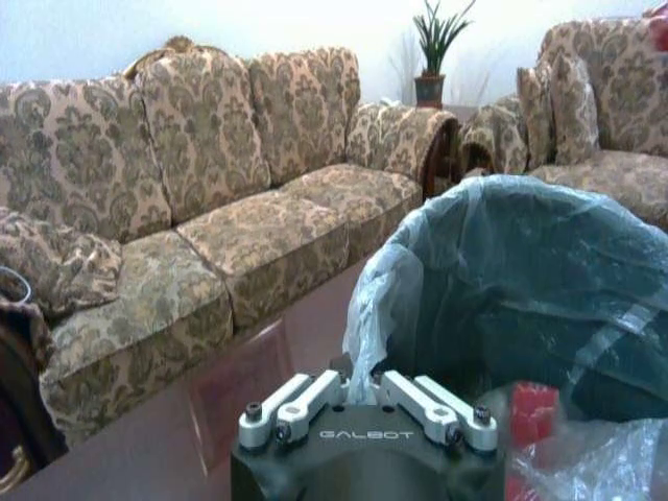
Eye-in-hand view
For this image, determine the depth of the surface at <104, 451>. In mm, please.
The surface at <104, 451> sits about 631 mm away.
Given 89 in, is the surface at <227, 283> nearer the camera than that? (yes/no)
yes
